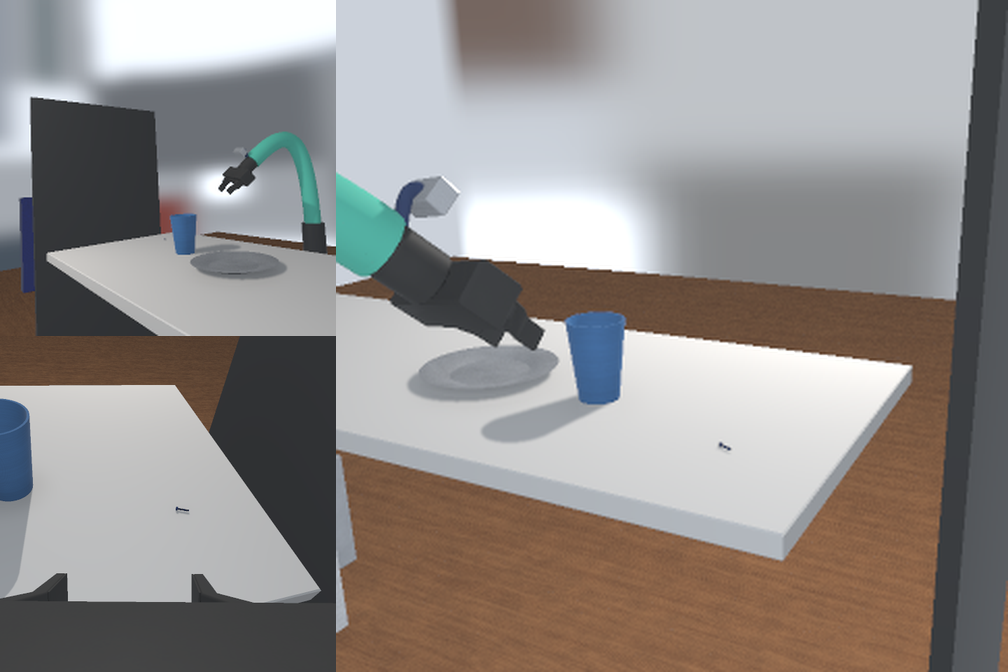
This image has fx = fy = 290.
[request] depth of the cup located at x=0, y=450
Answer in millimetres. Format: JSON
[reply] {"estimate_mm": 322}
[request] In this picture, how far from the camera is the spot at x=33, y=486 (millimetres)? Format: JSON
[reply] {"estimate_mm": 417}
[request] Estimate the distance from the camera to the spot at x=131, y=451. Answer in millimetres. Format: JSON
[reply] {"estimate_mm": 515}
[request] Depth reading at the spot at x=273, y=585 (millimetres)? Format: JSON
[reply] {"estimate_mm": 378}
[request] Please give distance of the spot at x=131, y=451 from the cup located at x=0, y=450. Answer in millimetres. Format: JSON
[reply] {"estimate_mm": 233}
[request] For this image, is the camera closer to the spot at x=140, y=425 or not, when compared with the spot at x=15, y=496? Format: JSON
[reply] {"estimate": false}
